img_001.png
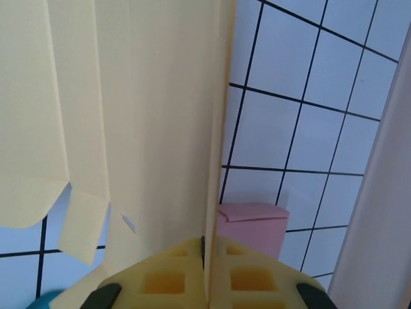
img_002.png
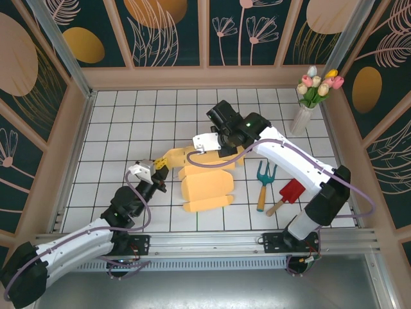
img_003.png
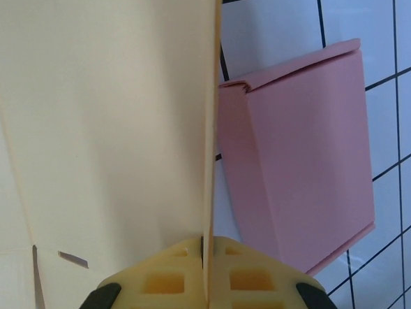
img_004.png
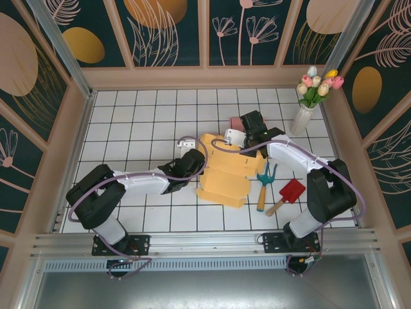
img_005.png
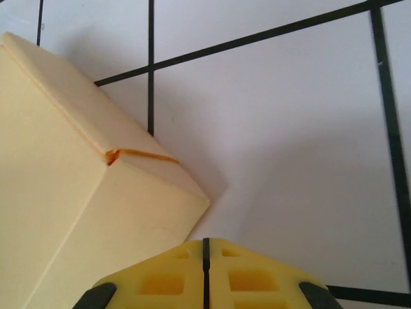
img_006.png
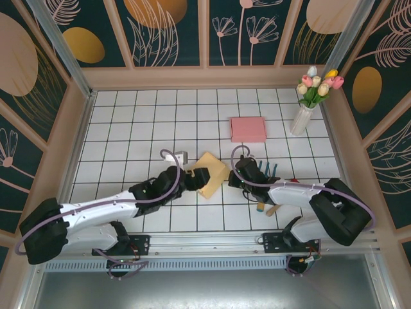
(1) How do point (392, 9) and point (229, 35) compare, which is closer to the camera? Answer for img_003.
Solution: point (229, 35)
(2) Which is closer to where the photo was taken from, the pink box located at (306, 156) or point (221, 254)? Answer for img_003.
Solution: point (221, 254)
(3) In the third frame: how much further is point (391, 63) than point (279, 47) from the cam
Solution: roughly 6.9 cm
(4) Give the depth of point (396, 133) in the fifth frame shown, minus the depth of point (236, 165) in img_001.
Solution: -26.5 cm
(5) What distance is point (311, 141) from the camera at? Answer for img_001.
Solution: roughly 41.2 cm
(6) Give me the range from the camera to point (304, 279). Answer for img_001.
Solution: roughly 6.4 cm
